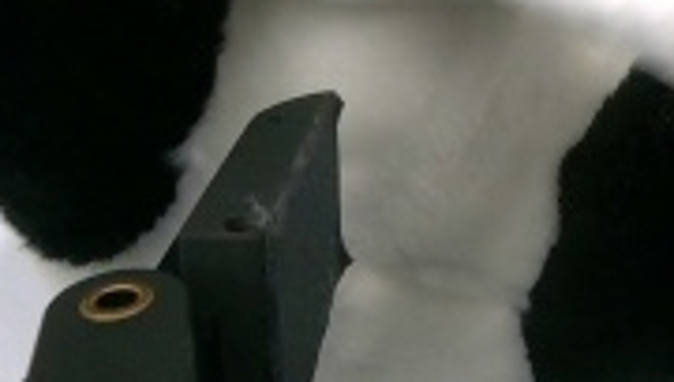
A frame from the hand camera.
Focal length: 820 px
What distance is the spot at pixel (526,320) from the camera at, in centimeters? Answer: Around 11.6 cm.
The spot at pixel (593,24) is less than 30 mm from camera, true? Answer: Nope.
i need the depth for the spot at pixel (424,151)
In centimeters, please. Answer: Maybe 10.1 cm.
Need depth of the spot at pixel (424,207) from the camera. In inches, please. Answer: The spot at pixel (424,207) sits about 4.2 in away.
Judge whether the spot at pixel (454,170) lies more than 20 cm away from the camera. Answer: Nope.
